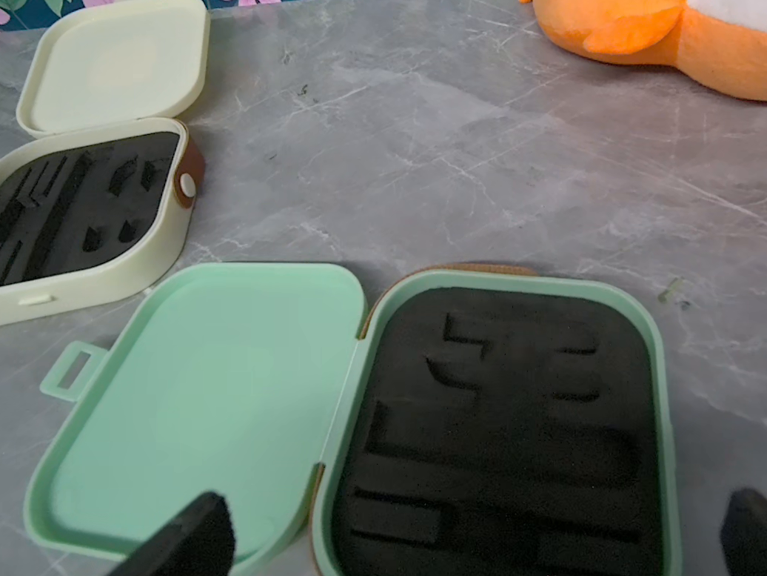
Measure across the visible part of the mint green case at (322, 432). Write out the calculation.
True size ≈ 23.5 cm
Edge pixels: (56, 396), (674, 480)
Apparent size = √((674 − 56)² + (480 − 396)²) = 624 px
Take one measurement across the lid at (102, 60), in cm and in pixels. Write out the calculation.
True size ≈ 11.3 cm
Edge pixels: (28, 72), (206, 44)
Apparent size = √((206 − 28)² + (72 − 44)²) = 180 px
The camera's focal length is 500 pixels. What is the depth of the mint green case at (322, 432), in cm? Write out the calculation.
Depth = focal length × true size ÷ apparent size = 500 × 23.5 ÷ 624 = 18.8 cm
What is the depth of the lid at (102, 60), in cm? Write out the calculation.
Depth = focal length × true size ÷ apparent size = 500 × 11.3 ÷ 180 = 31.4 cm
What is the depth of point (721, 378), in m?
0.185
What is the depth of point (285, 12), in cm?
40.7
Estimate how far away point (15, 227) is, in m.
0.246
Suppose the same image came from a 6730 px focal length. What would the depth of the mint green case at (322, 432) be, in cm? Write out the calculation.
Depth = focal length × true size ÷ apparent size = 6730 × 23.5 ÷ 624 = 253.5 cm
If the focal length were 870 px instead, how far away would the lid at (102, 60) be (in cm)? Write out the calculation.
Depth = focal length × true size ÷ apparent size = 870 × 11.3 ÷ 180 = 54.6 cm
